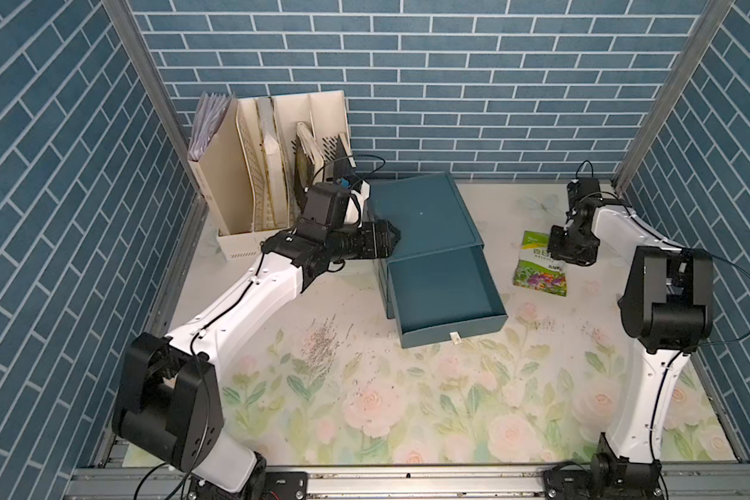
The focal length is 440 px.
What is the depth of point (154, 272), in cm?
104.7
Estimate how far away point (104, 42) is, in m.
0.871
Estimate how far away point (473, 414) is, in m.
0.848
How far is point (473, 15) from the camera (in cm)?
92.1
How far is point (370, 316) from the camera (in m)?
0.976
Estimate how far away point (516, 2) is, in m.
0.896
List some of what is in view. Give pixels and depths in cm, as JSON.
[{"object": "purple folder stack", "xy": [212, 108], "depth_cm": 95.8}, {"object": "white file organizer", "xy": [248, 169], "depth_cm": 104.1}, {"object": "dark striped notebook", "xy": [333, 147], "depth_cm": 117.5}]
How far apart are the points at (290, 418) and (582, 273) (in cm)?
71.9
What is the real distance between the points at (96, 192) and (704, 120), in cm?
124.4
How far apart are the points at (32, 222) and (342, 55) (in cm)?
65.4
